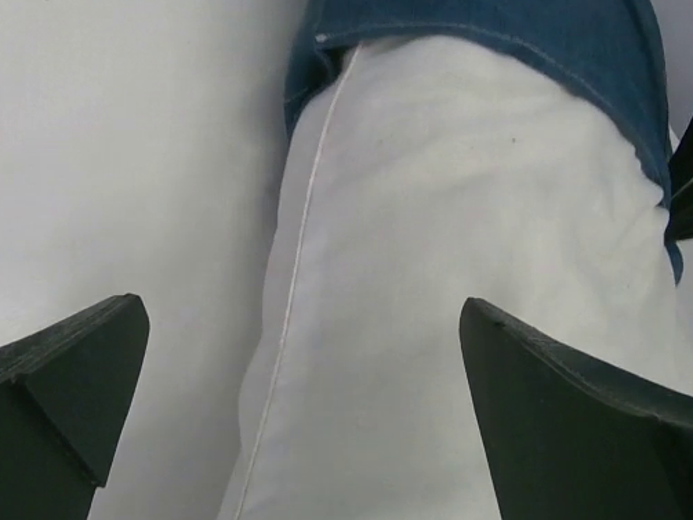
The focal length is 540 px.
how far away is pixel (15, 368) from the camera in this shot -> 8.8 centimetres
In this photo, does pixel (615, 413) lie less than 4.9 centimetres from the point the shot was taken from? -> Nope
Depth to pixel (682, 497), please. -> 6.1 centimetres
